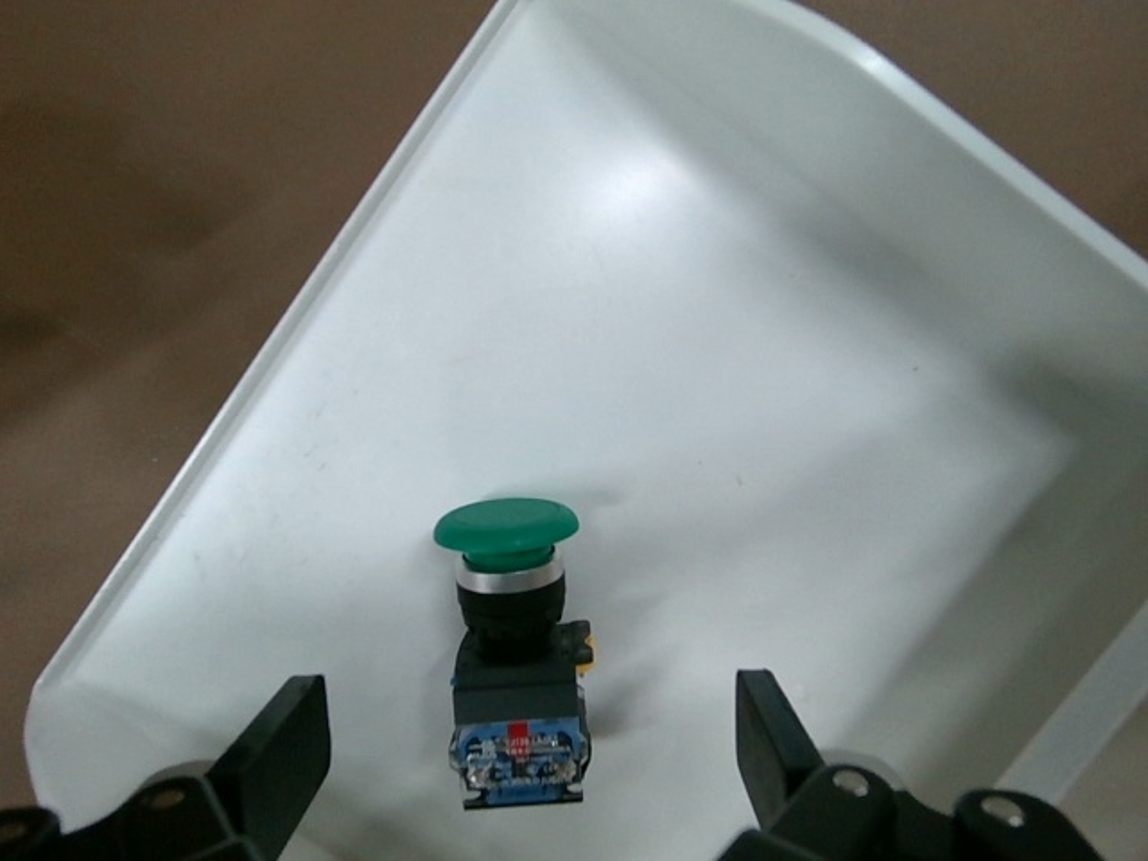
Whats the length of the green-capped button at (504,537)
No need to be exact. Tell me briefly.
Tip to tip, the green-capped button at (504,537) measures about 3 centimeters.
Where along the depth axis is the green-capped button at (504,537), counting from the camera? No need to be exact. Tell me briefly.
The z-distance from the camera to the green-capped button at (504,537) is 17 centimeters.
